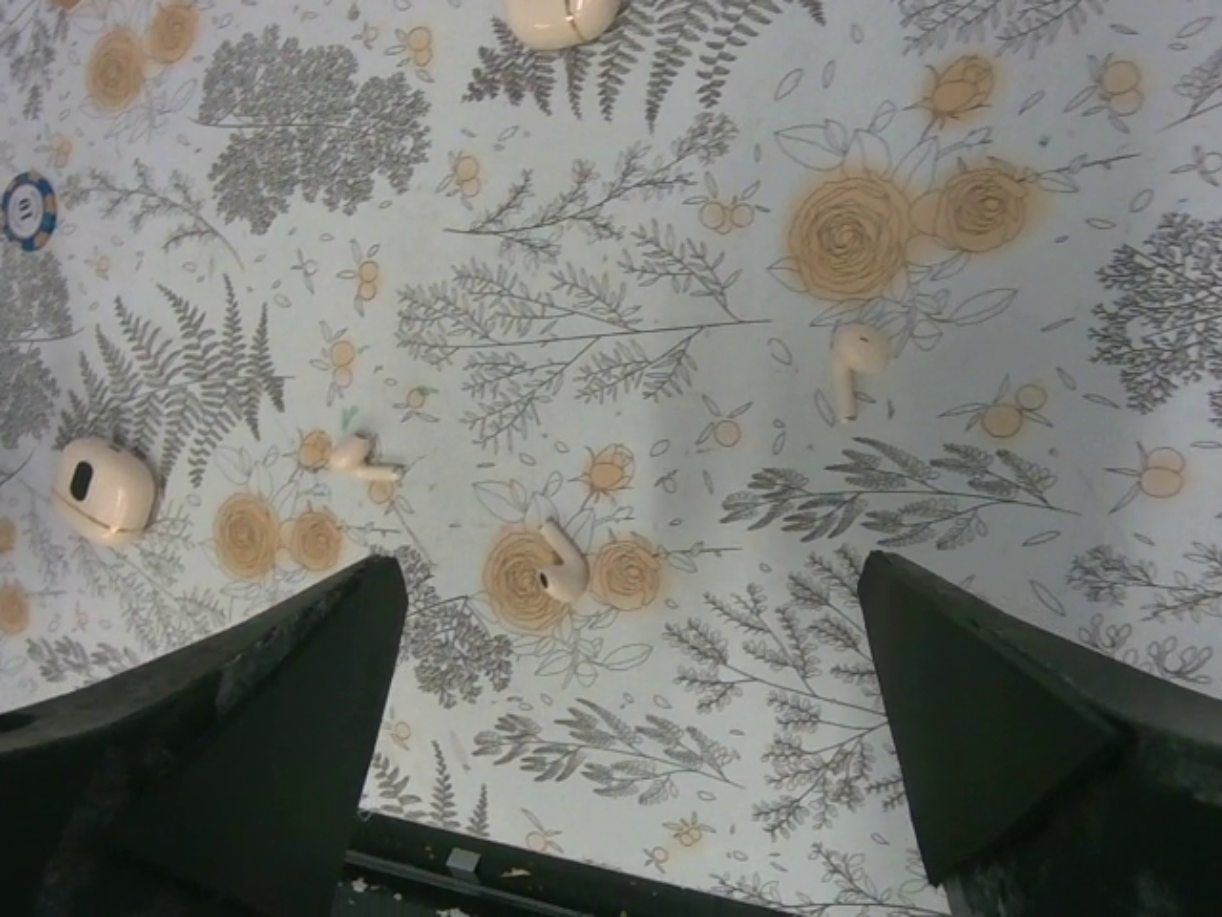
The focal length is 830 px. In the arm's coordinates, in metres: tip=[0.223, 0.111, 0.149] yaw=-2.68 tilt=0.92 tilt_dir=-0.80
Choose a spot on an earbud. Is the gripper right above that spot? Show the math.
Earbud: pixel (564, 581)
Spot straight below the gripper: (796, 514)
Offset right in the picture ≈ -0.085 m
Offset up in the picture ≈ -0.027 m
Picture right, in the arm's axes = (cos(yaw), sin(yaw)) = (cos(-2.68), sin(-2.68)) = (-0.895, -0.445)
Picture up, in the arm's axes = (-sin(yaw), cos(yaw)) = (0.445, -0.895)
Move = offset right × picture right + offset up × picture up = -0.085 × (-0.895, -0.445) + (-0.027) × (0.445, -0.895) = (0.064, 0.062) m
New position = tip + move = (0.223, 0.111) + (0.064, 0.062) = (0.287, 0.173) m
Distance to move = √(0.064² + 0.062²) = 0.089 m
Lined up (within 0.02 m)? 0.089 ≥ 0.02, so no
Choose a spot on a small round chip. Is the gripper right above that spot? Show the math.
Small round chip: pixel (29, 205)
Spot straight below the gripper: (796, 514)
Offset right in the picture ≈ -0.394 m
Offset up in the picture ≈ 0.151 m
Picture right, in the arm's axes = (cos(yaw), sin(yaw)) = (cos(-2.68), sin(-2.68)) = (-0.895, -0.445)
Picture up, in the arm's axes = (-sin(yaw), cos(yaw)) = (0.445, -0.895)
Move = offset right × picture right + offset up × picture up = -0.394 × (-0.895, -0.445) + 0.151 × (0.445, -0.895) = (0.420, 0.040) m
New position = tip + move = (0.223, 0.111) + (0.420, 0.040) = (0.643, 0.151) m
Distance to move = √(0.420² + 0.040²) = 0.422 m
Lined up (within 0.02 m)? 0.422 ≥ 0.02, so no
